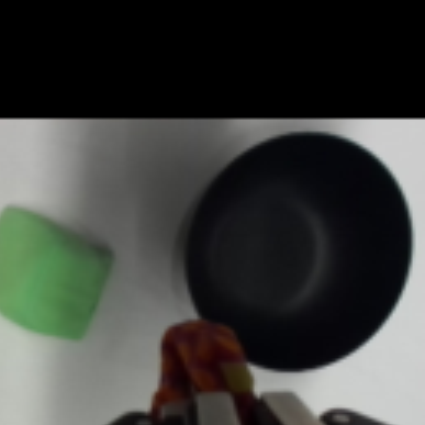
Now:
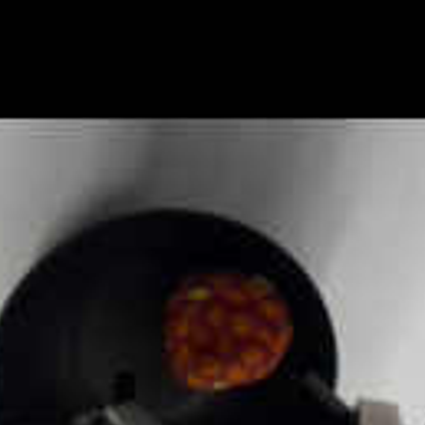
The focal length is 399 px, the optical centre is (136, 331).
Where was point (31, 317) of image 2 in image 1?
[197, 235]
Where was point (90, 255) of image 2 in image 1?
[228, 188]
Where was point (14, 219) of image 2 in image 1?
[164, 181]
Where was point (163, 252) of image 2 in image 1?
[268, 181]
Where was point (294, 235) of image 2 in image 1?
hidden
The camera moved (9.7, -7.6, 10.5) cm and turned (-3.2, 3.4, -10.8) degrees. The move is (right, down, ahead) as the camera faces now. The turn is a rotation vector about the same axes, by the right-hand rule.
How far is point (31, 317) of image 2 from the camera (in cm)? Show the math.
Match in image 1: (197, 235)
Lens distortion: small
Corrected for the turn = (197, 235) rotated by (3.2, -3.4, 10.8) degrees = (193, 223)
Disparity in x = 193 - 31 = 162 px
Pixels from centre = 193 - 136 = 57 px
Depth = (focal length * move right - pixels from centre * move ahead) / disparity = (399 * 9.7 - 57 * 10.5) / 162 = (3870.3 - 598.5) / 162 = 3271.8 / 162 = 20.2 cm
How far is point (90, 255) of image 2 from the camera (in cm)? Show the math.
Match in image 1: (228, 188)
Lens distortion: small
Corrected for the turn = (228, 188) rotated by (3.2, -3.4, 10.8) degrees = (232, 183)
Disparity in x = 232 - 90 = 142 px
Pixels from centre = 232 - 136 = 96 px
Depth = (focal length * move right - pixels from centre * move ahead) / disparity = (399 * 9.7 - 96 * 10.5) / 142 = (3870.3 - 1008) / 142 = 2862.3 / 142 = 20.2 cm
